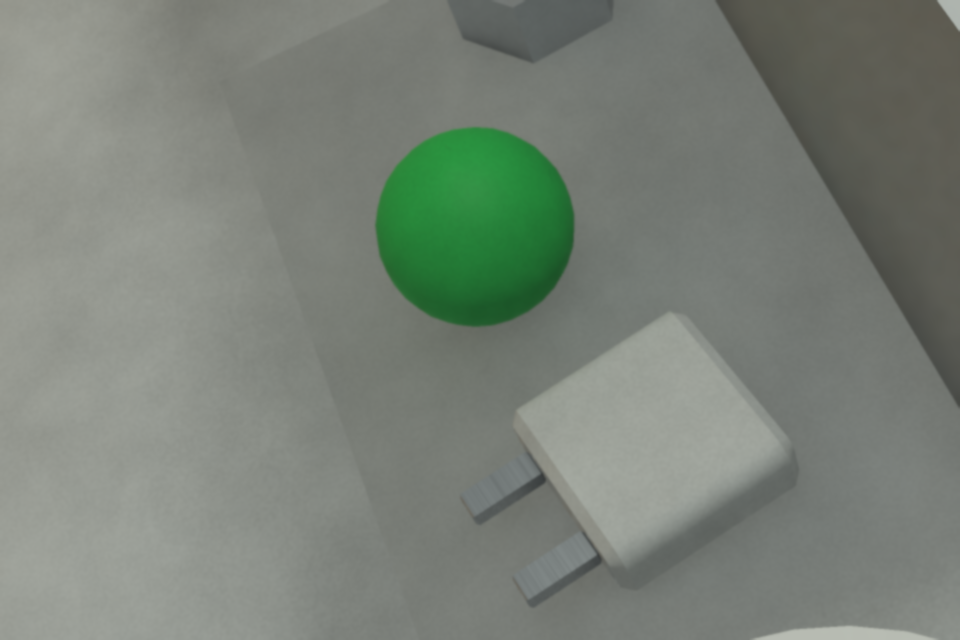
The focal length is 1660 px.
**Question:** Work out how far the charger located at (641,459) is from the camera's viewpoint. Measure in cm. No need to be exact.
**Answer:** 32 cm

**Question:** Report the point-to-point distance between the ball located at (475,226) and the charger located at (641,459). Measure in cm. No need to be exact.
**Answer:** 6 cm

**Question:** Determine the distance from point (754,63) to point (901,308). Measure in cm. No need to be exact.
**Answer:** 8 cm

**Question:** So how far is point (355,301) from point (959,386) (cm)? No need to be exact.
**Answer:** 14 cm

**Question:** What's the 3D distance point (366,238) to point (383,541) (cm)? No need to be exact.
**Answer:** 8 cm

